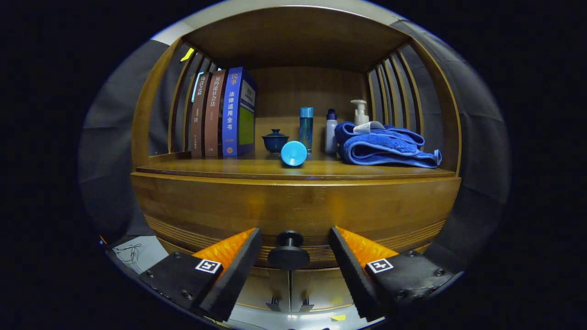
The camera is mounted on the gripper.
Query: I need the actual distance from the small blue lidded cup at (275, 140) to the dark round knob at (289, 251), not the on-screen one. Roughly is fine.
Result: 31 cm.
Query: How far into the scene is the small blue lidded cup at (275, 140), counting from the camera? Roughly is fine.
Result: 36 cm.
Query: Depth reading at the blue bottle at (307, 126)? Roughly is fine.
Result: 37 cm.
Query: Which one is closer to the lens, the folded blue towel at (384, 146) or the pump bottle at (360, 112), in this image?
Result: The folded blue towel.
